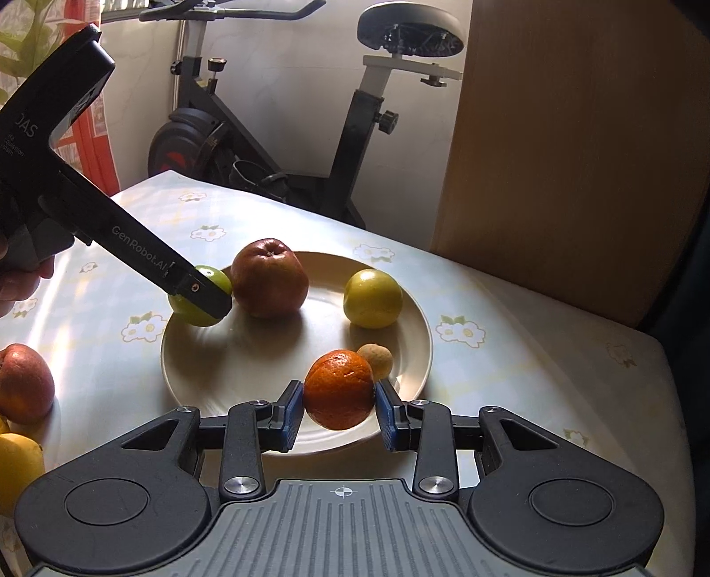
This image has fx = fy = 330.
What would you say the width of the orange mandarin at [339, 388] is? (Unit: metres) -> 0.028 metres
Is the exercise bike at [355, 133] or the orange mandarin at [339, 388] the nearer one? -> the orange mandarin
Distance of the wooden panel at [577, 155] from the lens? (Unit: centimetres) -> 24.7 centimetres
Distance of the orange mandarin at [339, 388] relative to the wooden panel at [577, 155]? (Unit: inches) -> 13.0 inches
